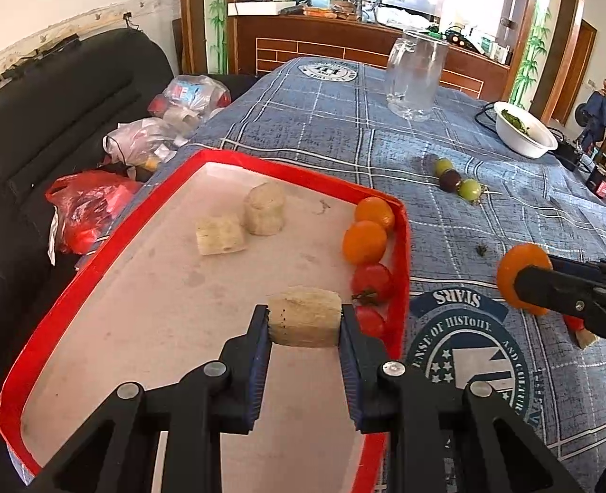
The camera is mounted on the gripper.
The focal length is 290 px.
Check whether the surface at [391, 261] lies at a greater depth than the surface at [250, 94]. (yes/no)
Answer: no
Check whether the surface at [516, 332] lies at a greater depth than the surface at [233, 57]. (yes/no)
Answer: no
Check whether the surface at [158, 71] lies at a greater depth than the surface at [427, 289]. (yes/no)
Answer: yes
Quick one: depth of the surface at [238, 340] (millimetres)? A rough figure will do. Tell me briefly.
Answer: The distance from the camera to the surface at [238, 340] is 96 millimeters.
